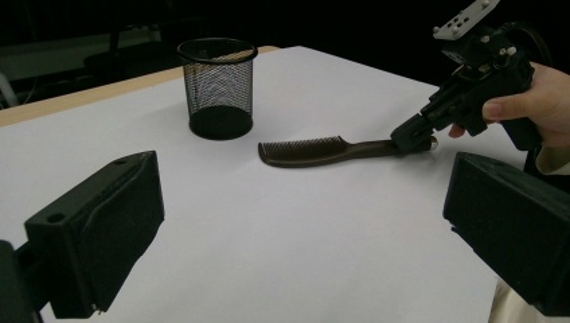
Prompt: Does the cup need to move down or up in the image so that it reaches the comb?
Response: Down

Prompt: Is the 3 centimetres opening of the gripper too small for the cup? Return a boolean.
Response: True

